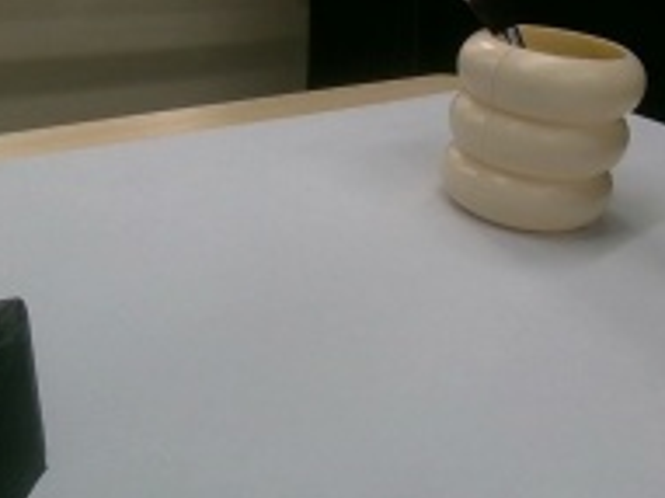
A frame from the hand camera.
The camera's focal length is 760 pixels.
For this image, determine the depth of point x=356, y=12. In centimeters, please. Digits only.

150.7

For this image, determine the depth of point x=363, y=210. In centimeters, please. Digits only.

43.5

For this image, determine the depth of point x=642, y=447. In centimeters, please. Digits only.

27.6

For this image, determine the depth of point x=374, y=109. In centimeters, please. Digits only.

61.1

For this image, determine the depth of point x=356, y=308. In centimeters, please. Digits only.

34.1

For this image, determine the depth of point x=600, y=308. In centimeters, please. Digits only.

36.5

